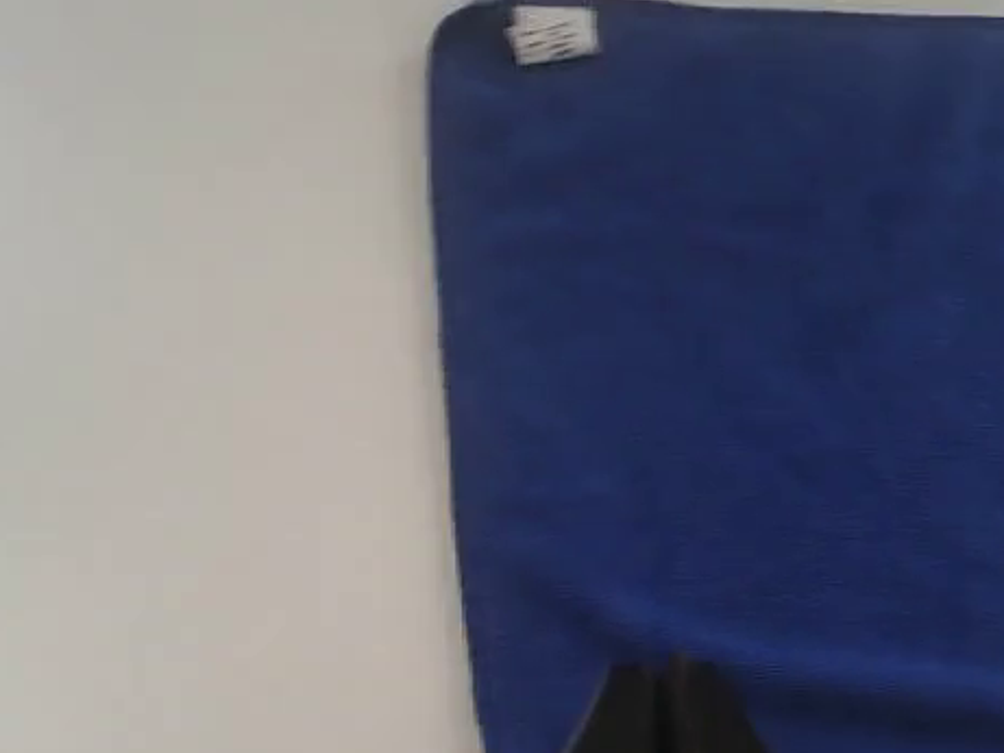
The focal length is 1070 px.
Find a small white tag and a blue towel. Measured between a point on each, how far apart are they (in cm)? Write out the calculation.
Small white tag: pixel (547, 35), depth ≈ 35.5 cm
Blue towel: pixel (896, 358), depth ≈ 34.5 cm
Difference across the image ≈ 15.6 cm
Depth difference = 35.5 - 34.5 = 1.0 cm
Straight-line distance = √(difference across the image² + depth difference²) = √(15.6² + 1.0²) = 15.6 cm
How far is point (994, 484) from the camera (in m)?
0.34
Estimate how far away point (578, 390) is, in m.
0.32
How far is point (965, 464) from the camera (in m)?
0.34
